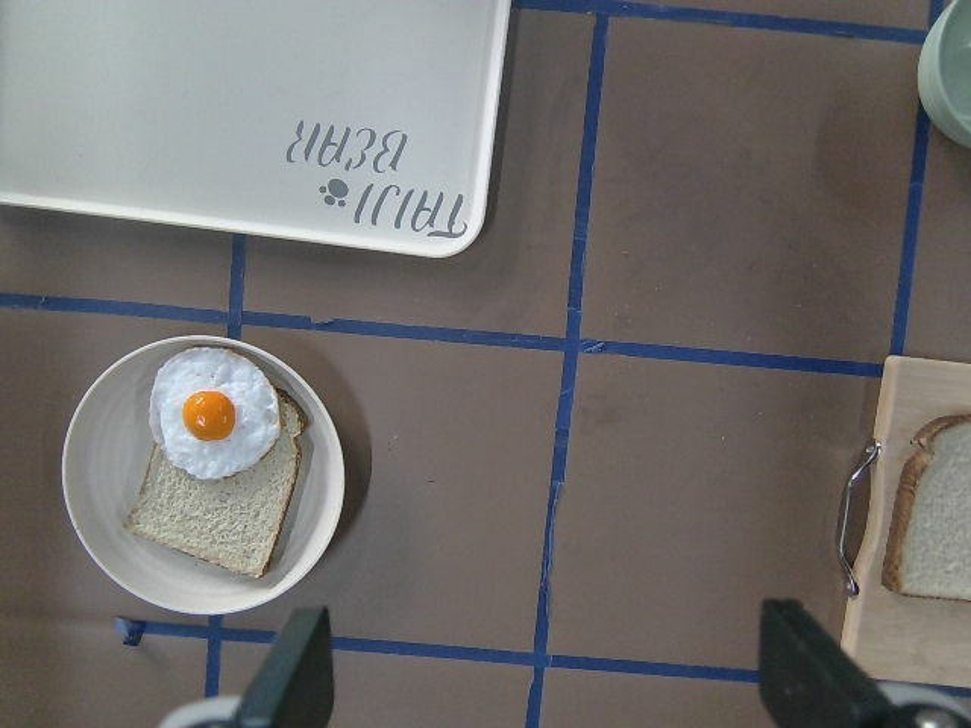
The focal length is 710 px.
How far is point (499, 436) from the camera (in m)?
0.515
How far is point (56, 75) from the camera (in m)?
0.493
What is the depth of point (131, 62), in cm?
49.3
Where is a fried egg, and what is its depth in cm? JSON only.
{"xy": [214, 405], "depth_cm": 48.0}
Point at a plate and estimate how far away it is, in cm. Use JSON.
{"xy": [109, 436], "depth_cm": 50.7}
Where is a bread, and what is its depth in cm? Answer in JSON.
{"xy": [929, 542], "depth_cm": 49.5}
